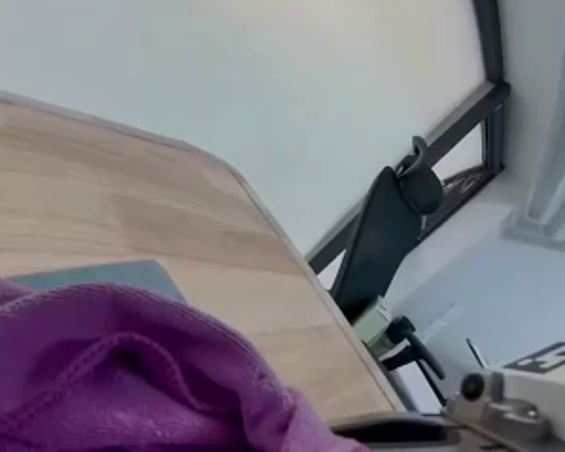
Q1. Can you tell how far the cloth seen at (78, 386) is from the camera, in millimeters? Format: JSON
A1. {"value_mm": 77}

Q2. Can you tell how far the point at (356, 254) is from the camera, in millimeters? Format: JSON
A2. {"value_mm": 802}

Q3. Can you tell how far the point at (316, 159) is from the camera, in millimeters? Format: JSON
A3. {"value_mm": 1202}

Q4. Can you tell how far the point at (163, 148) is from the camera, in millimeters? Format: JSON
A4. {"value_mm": 409}

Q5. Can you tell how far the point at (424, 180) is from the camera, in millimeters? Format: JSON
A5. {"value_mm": 910}

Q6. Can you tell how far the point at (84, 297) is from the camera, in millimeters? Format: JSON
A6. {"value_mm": 89}

